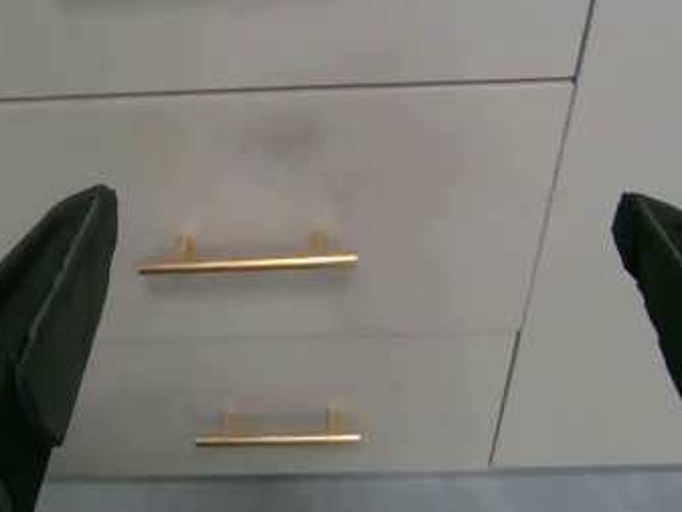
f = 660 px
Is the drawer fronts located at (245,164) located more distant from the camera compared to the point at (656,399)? No
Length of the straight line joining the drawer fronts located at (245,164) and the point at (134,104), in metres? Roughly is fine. 0.07 m
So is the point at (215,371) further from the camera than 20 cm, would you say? Yes
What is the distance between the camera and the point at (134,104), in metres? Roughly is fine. 0.37 m
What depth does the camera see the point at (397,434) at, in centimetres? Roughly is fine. 63 cm
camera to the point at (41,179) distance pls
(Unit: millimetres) 405 mm
